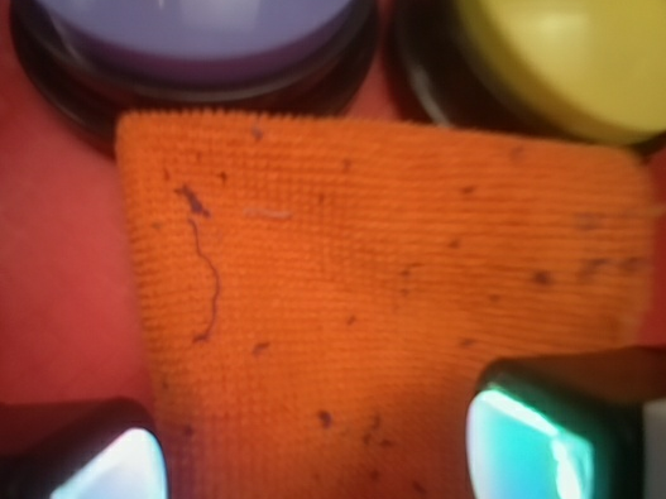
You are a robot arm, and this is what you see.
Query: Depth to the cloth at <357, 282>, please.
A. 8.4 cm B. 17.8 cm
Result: A.
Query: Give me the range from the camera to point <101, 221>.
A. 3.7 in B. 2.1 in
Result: A.
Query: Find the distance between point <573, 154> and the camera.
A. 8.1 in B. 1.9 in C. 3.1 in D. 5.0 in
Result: C.
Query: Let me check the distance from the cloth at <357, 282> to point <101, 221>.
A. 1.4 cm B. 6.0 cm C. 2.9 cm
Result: B.
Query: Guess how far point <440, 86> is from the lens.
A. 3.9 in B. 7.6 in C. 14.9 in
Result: A.
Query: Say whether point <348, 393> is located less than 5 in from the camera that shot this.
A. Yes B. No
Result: A.
